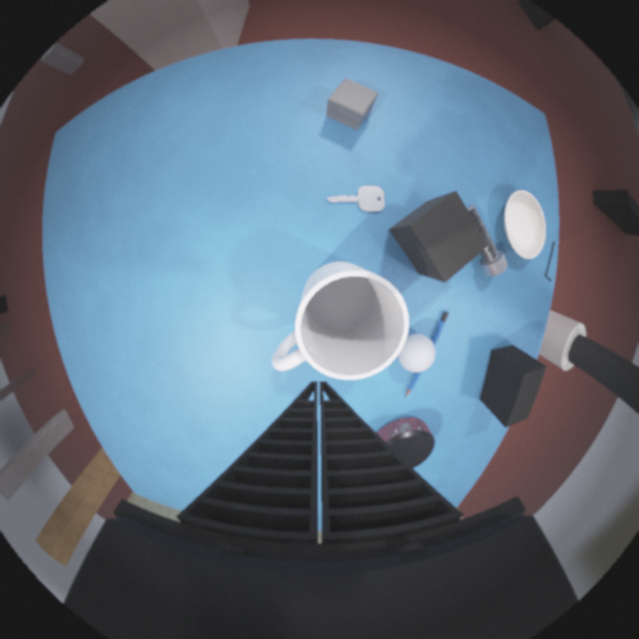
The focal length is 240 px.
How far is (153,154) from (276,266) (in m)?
0.21

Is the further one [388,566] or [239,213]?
[239,213]

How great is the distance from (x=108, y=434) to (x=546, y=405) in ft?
7.57

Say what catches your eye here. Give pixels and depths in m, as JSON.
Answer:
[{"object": "ball", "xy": [417, 353], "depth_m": 0.213}, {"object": "bolt", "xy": [491, 257], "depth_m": 0.200}, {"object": "can", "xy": [409, 439], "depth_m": 0.251}, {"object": "cube", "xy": [439, 236], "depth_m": 0.163}, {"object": "pencil", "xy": [435, 340], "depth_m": 0.243}, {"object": "mug", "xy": [346, 324], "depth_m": 0.238}]

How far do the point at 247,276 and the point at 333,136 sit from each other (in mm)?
167

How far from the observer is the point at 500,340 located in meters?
0.25

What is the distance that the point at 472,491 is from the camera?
1374 mm

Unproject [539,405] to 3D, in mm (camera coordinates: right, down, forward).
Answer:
(1577, 619, 1108)

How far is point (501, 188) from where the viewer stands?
0.20 metres

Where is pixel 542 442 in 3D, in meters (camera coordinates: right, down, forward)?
(2.035, 1.119, 1.272)

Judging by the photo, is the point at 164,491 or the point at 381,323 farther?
the point at 164,491

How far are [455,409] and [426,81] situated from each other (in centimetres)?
42.9

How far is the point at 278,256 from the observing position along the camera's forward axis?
22.0 cm

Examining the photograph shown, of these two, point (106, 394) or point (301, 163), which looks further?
point (106, 394)

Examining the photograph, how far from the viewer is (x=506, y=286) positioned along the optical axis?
9.11 inches

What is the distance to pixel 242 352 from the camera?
0.819 ft

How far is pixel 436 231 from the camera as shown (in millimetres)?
162

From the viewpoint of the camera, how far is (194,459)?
30.8 cm
